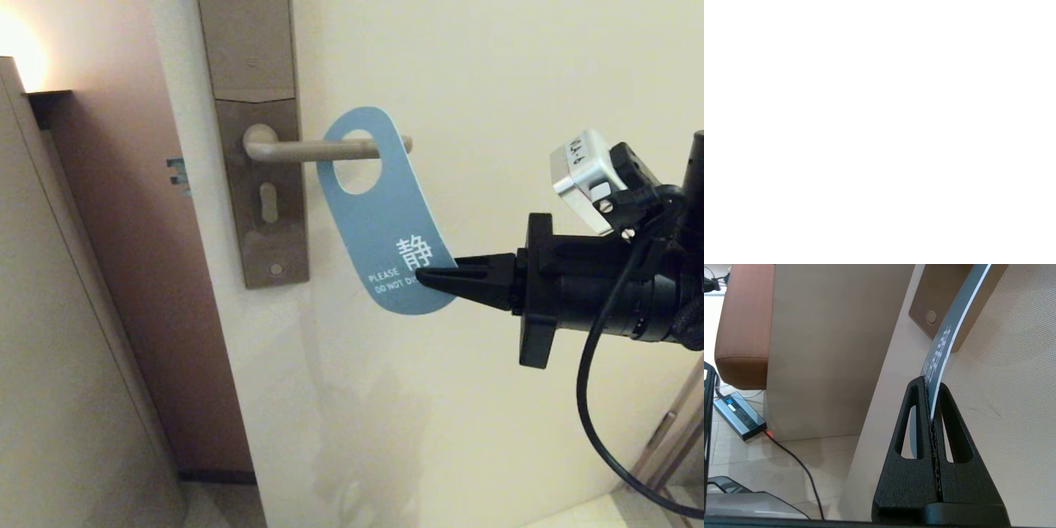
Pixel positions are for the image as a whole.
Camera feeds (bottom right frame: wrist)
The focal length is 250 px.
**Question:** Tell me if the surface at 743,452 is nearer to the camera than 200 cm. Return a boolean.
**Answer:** true

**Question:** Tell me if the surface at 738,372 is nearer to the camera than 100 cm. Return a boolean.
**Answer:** true

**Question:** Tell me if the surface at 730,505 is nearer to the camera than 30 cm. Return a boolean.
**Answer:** false

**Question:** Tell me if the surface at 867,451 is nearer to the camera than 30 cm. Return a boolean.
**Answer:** false

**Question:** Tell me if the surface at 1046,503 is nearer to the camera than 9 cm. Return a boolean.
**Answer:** false

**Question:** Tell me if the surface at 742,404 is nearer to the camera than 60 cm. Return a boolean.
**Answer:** false

